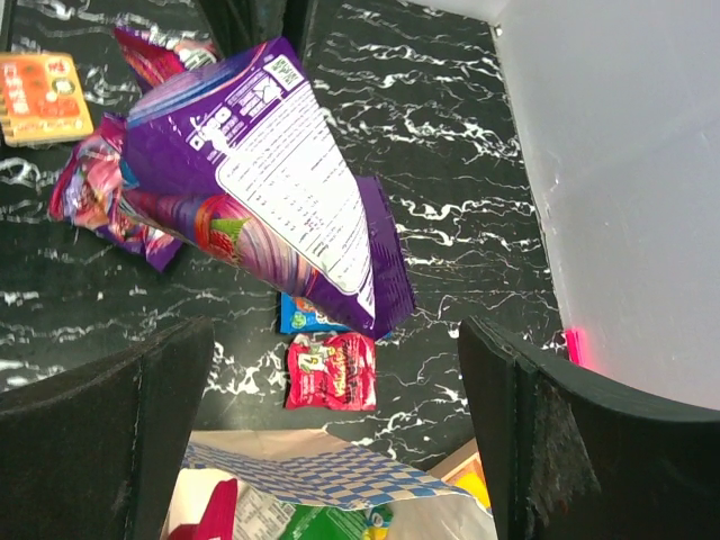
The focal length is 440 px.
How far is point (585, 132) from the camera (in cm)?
65.3
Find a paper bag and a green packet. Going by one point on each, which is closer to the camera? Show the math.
Paper bag: at (308, 467), depth ~ 31.5 cm
Green packet: at (313, 522), depth ~ 39.5 cm
Comparison: 31.5 < 39.5
Closer: paper bag
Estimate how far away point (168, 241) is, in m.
0.44
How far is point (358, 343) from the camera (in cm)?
51.6
